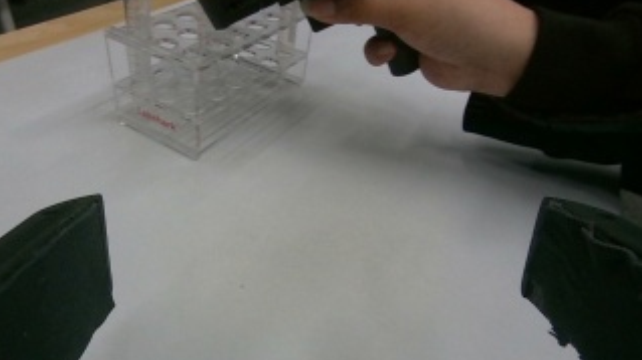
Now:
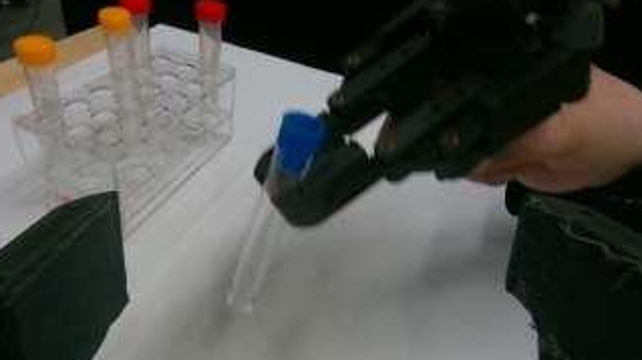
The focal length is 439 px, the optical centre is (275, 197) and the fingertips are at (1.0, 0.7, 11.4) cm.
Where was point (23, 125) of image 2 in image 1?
[114, 36]
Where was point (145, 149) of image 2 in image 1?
[224, 73]
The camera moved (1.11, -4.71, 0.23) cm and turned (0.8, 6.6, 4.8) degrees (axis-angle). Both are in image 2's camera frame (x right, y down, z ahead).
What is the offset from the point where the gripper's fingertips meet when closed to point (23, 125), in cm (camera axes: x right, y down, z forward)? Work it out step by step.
Match in image 1: (114, 36)
Lens distortion: small
Corrected for the turn = (114, 36) rotated by (-0.8, -6.6, -4.8) degrees = (41, 51)
Parallax in y = 51 - 125 = -74 px
Pixels from centre = 51 - 197 = -146 px
Depth = (focal length * move down - pixels from centre * move ahead) / parallax = (439 * (-4.71) - (-146) * 0.23) / (-74) = (-2067.69 - (-33.58)) / (-74) = -2034.11 / (-74) = 27.5 cm
Right of the camera: about -16.0 cm
Down from the camera: about -4.6 cm
Offset = (right, down, depth) - fingertips = (-16.0, -4.6, 27.5) - (1.0, 0.7, 11.4) = (-17.0, -5.3, 16.1) cm
Between the fingers? no
